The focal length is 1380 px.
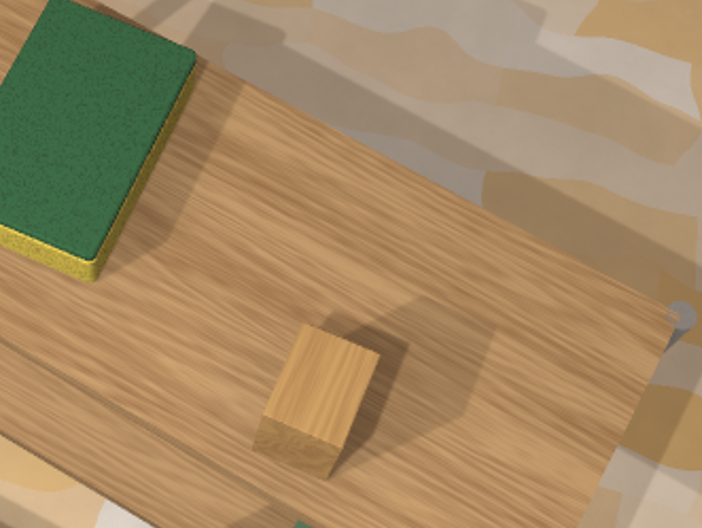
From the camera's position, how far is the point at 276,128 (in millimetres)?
656

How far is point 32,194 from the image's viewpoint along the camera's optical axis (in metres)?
0.589

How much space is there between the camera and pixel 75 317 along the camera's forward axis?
0.604 m

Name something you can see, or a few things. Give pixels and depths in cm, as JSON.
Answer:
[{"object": "block", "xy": [314, 401], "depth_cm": 54.9}]

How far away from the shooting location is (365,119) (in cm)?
89.1

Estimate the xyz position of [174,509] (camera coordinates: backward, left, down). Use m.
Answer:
(-0.761, 0.098, 0.137)

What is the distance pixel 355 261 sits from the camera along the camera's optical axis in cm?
63.4

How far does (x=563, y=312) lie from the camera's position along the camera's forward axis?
63.9 centimetres

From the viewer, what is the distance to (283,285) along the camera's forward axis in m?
0.624

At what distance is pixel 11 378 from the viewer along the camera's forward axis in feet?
2.546
